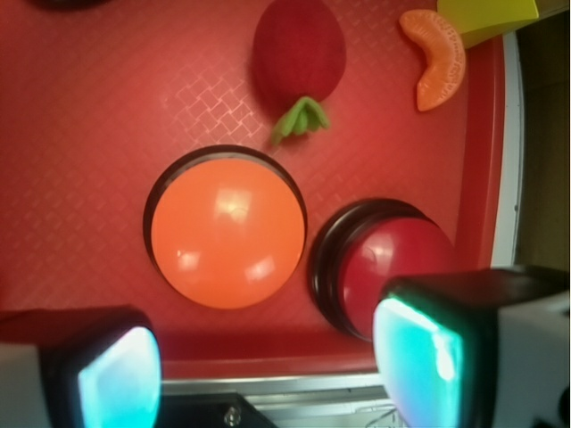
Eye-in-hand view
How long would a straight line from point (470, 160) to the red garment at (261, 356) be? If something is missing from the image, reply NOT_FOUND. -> NOT_FOUND
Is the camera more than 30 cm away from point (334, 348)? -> no
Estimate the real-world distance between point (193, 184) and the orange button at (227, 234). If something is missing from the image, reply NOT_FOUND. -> Going straight from point (193, 184) to the orange button at (227, 234) covers 2.8 cm.
